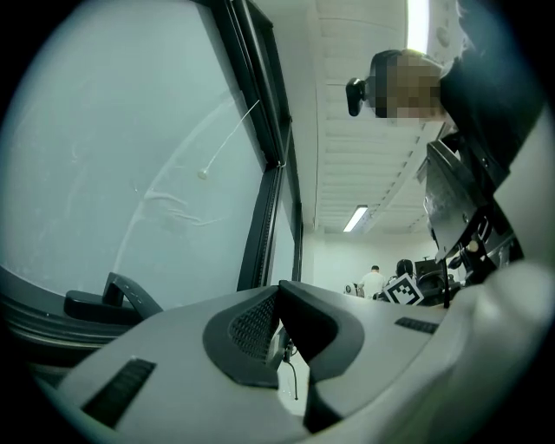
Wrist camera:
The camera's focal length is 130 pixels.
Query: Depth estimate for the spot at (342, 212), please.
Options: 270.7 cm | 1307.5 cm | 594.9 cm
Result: 270.7 cm
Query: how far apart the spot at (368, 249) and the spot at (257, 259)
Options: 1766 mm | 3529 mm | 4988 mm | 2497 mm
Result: 3529 mm
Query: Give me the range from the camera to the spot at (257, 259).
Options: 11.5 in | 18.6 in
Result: 18.6 in
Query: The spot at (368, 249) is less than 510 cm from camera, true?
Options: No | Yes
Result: Yes
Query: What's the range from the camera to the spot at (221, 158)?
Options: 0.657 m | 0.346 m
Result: 0.346 m
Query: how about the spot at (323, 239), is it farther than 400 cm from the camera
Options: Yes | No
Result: No
